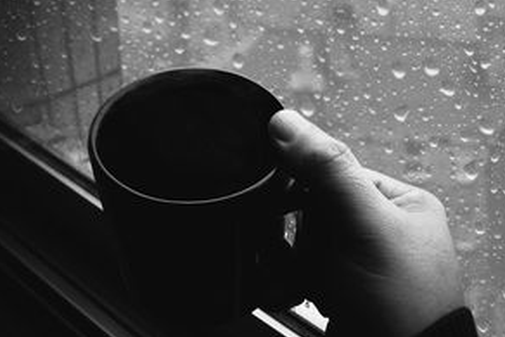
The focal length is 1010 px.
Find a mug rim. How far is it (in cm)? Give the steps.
Location: (146, 82)
Endpoints: (90, 125), (277, 168)
Apparent size = sqrt((277 - 90)**2 + (168 - 125)**2) = 192 px
Real size ~ 8.0 cm
Distance = focal length * real size / apparent size = 1010 * 8.0 / 192 = 42.1 cm
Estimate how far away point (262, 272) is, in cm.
45.7
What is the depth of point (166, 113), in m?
0.443
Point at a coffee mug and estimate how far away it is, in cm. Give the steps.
Location: (194, 194)
Endpoints: (170, 71), (218, 322)
Apparent size = sqrt((218 - 170)**2 + (322 - 71)**2) = 256 px
Real size ~ 11.0 cm
Distance = focal length * real size / apparent size = 1010 * 11.0 / 256 = 43.4 cm
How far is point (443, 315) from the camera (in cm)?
47.4
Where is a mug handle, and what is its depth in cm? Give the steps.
Location: (282, 258)
Endpoints: (275, 311), (293, 178)
Apparent size = sqrt((293 - 275)**2 + (311 - 178)**2) = 134 px
Real size ~ 6.2 cm
Distance = focal length * real size / apparent size = 1010 * 6.2 / 134 = 46.7 cm
